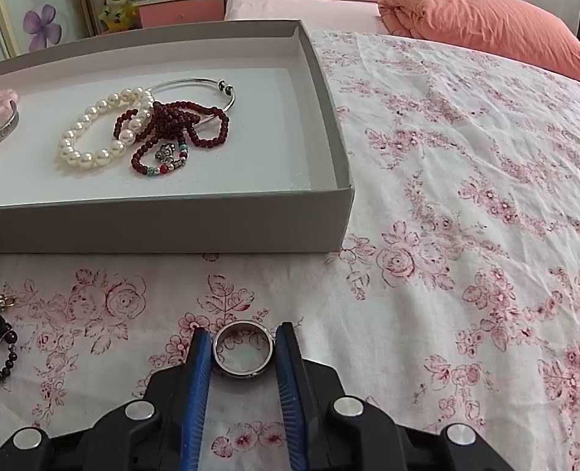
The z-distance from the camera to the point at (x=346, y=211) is 0.134 meters.
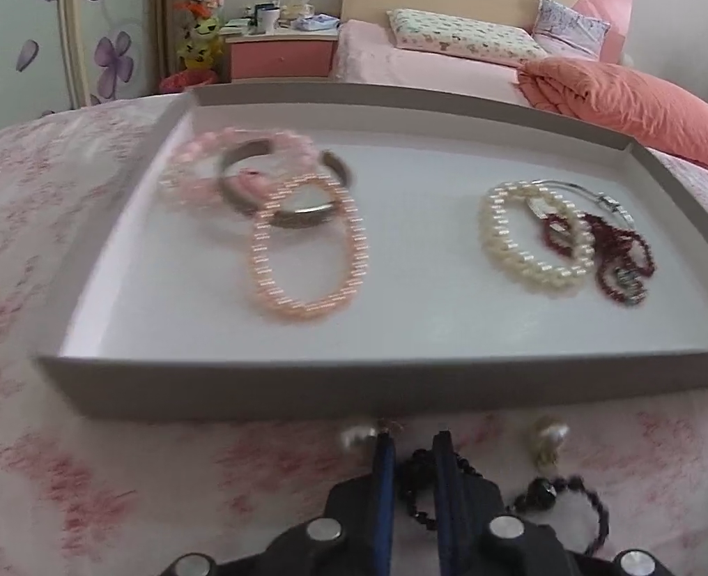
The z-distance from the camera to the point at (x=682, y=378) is 0.131 meters.
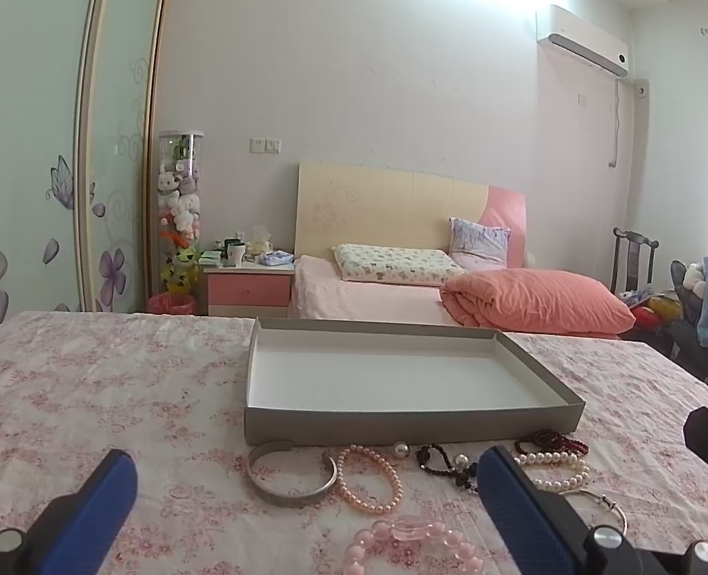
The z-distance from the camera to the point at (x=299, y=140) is 2.276 meters.
